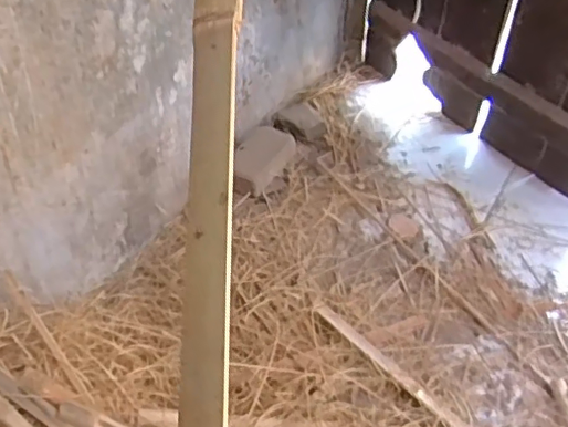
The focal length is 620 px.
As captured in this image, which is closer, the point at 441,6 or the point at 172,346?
the point at 172,346

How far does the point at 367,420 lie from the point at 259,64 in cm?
88.7

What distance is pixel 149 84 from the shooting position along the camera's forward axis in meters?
1.12

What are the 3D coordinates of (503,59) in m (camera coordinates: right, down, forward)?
(0.505, -0.358, 1.479)

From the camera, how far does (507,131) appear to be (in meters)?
1.54

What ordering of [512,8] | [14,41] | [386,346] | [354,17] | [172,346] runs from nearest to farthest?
[14,41]
[172,346]
[386,346]
[512,8]
[354,17]

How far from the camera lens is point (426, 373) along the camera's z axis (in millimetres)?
1111

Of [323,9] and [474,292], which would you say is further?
[323,9]

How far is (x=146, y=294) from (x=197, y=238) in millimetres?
963

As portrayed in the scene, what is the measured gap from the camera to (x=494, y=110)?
155.7 centimetres

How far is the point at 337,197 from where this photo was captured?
4.716 feet

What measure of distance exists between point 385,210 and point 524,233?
0.29 meters

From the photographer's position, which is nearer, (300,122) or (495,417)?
(495,417)

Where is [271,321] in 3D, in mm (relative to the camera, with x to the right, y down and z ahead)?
(-25, 198, 1147)

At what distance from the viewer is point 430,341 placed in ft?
3.82

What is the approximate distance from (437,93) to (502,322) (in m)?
0.71

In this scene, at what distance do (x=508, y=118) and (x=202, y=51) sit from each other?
4.491 ft

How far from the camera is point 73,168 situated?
3.405 ft

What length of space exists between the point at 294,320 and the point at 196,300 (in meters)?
0.93

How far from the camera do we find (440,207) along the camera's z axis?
1441 mm

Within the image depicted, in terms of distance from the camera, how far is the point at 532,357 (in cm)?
114.2

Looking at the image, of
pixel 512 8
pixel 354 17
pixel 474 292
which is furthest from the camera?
pixel 354 17

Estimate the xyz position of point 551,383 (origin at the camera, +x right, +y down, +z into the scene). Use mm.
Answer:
(456, 290, 1109)
